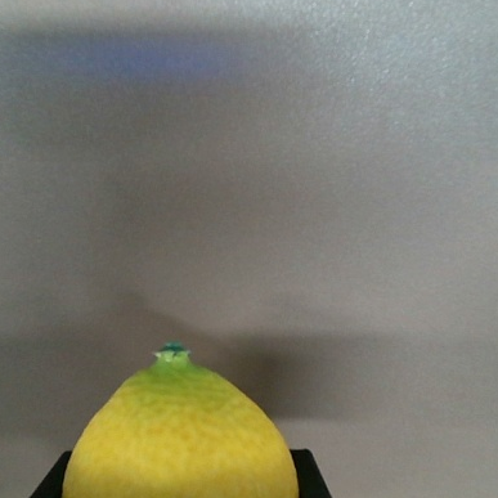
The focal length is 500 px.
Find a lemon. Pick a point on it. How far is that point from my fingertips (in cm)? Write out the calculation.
Where the fingertips would meet: pixel (187, 467), depth ~ 16.4 cm
Lemon: pixel (182, 480), depth ~ 10.5 cm
Ahead = object depth - fingertip depth = 10.5 - 16.4 = -5.9 cm
Right of the fingertips ~ 0.3 cm
Down from the fingertips ~ -1.9 cm
Straight-line distance = sqrt(ahead**2 + right**2 + down**2) = sqrt((-5.9)**2 + 0.3**2 + (-1.9)**2) = 6.2 cm
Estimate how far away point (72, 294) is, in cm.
17.3
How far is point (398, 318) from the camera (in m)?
0.17
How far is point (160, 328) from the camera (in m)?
0.18
